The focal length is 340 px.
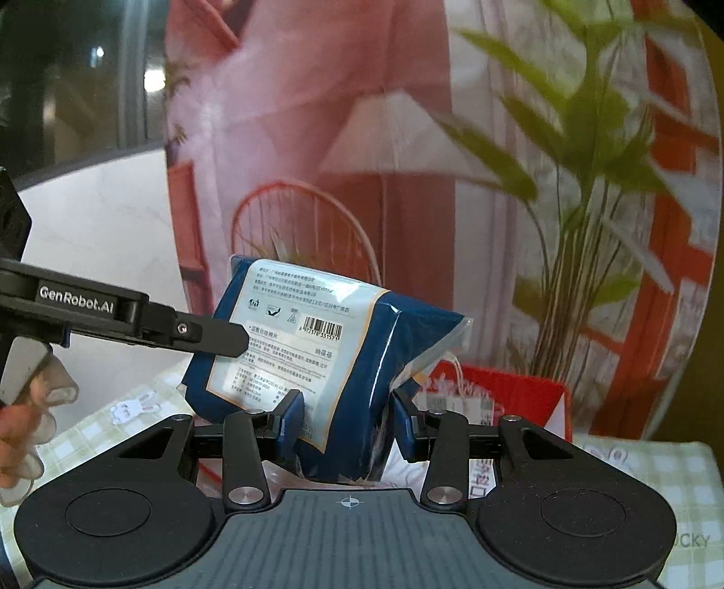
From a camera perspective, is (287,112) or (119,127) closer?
(287,112)

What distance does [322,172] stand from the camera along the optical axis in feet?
1.74

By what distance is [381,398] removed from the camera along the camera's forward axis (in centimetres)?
13.4

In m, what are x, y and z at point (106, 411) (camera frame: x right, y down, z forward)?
(-0.419, 0.165, 0.458)

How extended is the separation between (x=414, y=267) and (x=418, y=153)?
175mm

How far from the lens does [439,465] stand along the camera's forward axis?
0.07m

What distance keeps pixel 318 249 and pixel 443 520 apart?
0.57 m

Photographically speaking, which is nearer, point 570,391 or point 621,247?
point 621,247

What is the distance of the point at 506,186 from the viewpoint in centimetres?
39.4

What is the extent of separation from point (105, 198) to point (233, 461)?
1219 mm

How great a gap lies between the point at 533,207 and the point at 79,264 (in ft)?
4.12

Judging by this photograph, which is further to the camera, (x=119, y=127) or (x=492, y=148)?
(x=119, y=127)

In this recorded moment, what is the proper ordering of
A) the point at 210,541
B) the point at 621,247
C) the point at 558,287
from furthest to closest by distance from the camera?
the point at 558,287 > the point at 621,247 > the point at 210,541

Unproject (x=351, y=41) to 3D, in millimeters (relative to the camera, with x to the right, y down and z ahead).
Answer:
(5, -443, 412)

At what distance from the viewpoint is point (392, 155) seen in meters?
0.45

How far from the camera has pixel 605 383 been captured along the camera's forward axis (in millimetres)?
399

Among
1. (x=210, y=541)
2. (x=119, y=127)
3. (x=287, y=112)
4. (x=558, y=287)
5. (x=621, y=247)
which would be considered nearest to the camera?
(x=210, y=541)

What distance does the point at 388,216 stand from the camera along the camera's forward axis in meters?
0.50

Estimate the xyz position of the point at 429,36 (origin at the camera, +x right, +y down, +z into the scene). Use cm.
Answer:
(11.6, -39.7, 34.4)

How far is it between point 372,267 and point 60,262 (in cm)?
104.6

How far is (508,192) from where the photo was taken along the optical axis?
39.6 centimetres

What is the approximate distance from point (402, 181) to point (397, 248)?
10.5 centimetres

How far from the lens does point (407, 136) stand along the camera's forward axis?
0.43m
